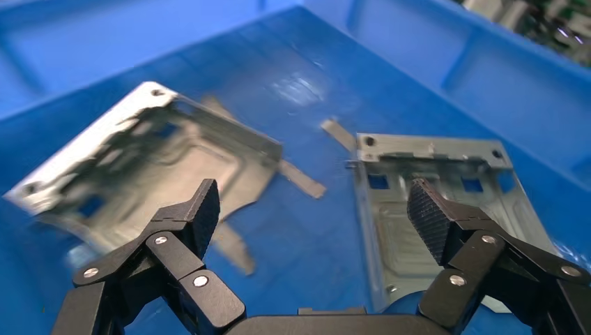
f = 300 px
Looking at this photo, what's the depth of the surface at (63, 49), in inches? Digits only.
9.3

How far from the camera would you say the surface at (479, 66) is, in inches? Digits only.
10.7

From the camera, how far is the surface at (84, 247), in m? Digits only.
0.196

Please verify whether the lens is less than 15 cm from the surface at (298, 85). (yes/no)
no

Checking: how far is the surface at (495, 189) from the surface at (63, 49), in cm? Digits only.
36.2

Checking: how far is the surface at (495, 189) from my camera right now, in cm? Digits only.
24.5

